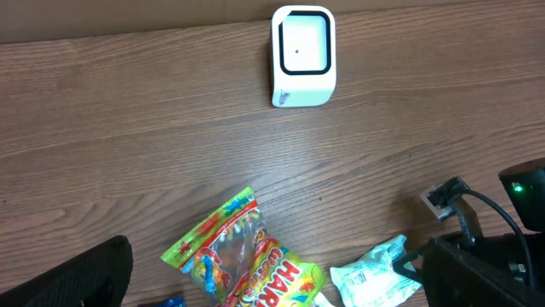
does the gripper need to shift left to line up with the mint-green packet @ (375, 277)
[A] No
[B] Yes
A
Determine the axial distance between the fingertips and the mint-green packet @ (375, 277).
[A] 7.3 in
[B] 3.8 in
A
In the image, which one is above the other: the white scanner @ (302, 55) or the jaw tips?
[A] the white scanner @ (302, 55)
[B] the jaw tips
A
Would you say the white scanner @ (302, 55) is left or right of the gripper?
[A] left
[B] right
B
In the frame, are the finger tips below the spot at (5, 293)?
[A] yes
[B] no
B
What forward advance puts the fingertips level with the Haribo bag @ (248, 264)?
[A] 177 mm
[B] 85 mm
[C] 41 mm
A
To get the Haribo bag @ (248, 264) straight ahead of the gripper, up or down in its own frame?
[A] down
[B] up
A
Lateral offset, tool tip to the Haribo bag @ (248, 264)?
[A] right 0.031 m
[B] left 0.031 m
B
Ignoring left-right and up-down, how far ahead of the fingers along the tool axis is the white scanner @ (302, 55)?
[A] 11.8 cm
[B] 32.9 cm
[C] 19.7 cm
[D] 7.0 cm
B
